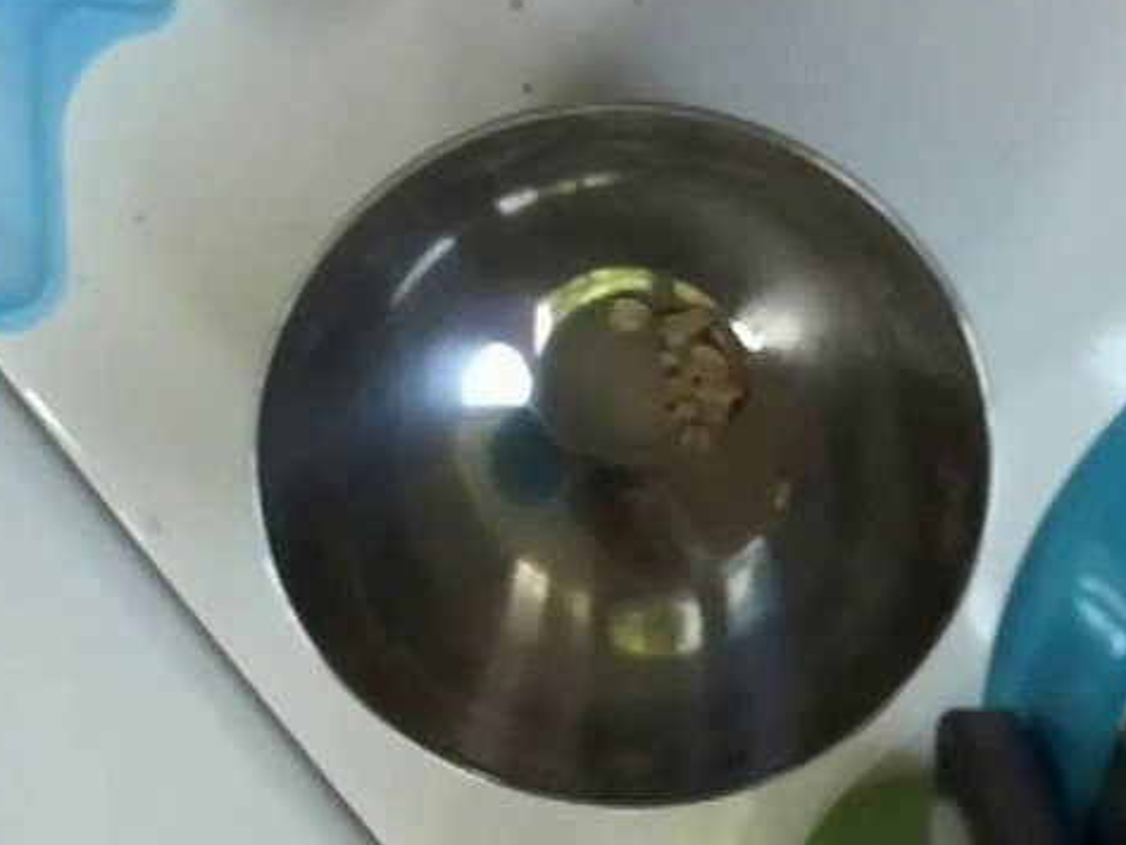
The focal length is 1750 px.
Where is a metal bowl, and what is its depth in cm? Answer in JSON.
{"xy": [622, 591], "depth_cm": 33.5}
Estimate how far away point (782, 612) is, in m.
0.32
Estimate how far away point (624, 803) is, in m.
0.30
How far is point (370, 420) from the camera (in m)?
0.30
